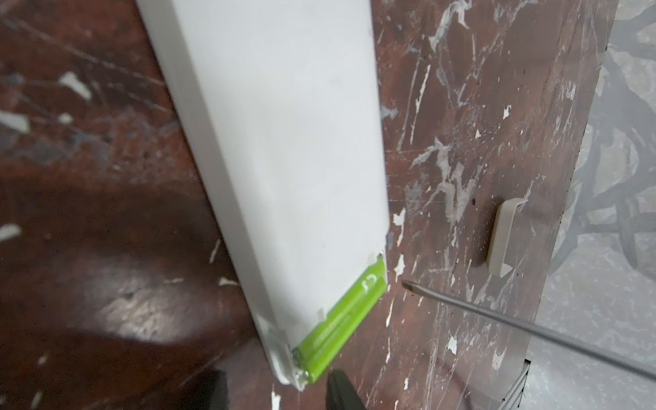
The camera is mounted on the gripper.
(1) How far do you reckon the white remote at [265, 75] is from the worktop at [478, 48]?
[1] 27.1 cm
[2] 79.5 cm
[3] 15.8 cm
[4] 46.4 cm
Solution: 3
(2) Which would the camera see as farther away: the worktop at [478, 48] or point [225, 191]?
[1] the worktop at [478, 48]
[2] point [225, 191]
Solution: 1
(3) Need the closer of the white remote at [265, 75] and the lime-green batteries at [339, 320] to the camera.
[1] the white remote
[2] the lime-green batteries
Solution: 1
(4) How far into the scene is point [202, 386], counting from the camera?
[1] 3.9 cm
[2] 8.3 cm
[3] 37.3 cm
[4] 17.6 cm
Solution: 2
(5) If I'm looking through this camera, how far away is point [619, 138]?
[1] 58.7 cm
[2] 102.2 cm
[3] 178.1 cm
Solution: 1
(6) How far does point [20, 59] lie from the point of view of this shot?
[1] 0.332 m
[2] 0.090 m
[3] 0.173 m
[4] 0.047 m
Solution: 4
